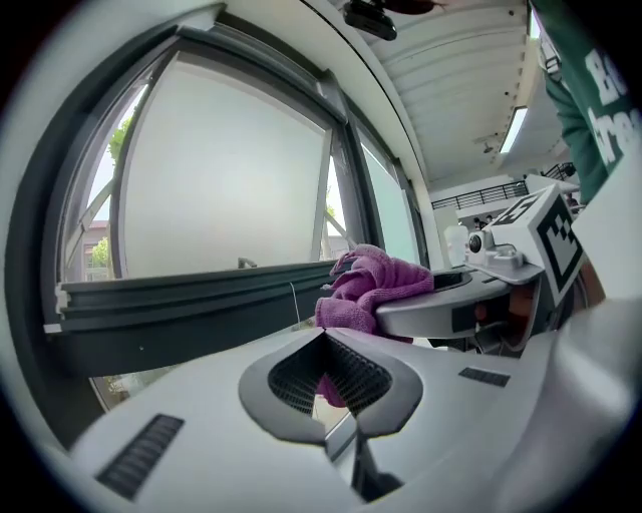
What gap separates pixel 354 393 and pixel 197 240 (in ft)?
1.373

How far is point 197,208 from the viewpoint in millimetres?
305

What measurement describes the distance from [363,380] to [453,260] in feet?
6.459

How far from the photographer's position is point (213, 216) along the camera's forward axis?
1.099 feet

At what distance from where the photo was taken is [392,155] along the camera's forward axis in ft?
6.082

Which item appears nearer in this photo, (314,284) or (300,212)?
(314,284)

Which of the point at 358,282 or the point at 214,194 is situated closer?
the point at 358,282

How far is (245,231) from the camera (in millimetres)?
401

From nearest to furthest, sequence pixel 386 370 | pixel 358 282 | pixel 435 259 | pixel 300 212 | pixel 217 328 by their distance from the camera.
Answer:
1. pixel 386 370
2. pixel 358 282
3. pixel 217 328
4. pixel 300 212
5. pixel 435 259

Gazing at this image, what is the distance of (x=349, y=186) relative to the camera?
2.078ft

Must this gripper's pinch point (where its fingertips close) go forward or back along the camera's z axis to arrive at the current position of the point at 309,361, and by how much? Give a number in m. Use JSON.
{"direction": "back", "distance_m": 0.026}

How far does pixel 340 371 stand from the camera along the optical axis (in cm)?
8.4

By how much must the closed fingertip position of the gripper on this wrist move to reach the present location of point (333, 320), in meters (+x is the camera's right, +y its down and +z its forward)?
(0.001, -0.001, 0.003)

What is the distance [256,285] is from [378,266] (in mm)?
208

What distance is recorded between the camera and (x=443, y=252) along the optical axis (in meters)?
2.272

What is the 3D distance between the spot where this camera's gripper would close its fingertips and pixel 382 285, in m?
0.049

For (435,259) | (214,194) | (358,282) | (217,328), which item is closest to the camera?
(358,282)

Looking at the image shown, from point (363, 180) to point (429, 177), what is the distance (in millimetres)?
3585

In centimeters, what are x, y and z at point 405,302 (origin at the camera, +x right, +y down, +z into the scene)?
(6.2, 3.6, 10.1)

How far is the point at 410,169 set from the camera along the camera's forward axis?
2.217 m

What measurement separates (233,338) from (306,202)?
0.508 m

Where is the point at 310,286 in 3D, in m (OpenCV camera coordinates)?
(-0.027, 0.073, 0.333)

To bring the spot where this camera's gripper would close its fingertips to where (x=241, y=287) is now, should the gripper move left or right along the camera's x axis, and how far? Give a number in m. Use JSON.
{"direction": "left", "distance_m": 0.139}

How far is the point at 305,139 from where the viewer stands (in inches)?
22.79

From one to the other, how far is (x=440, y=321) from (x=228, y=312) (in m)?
0.268

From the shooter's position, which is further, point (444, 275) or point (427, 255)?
point (427, 255)

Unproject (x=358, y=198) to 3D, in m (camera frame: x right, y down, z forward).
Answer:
(0.153, -0.233, 0.613)
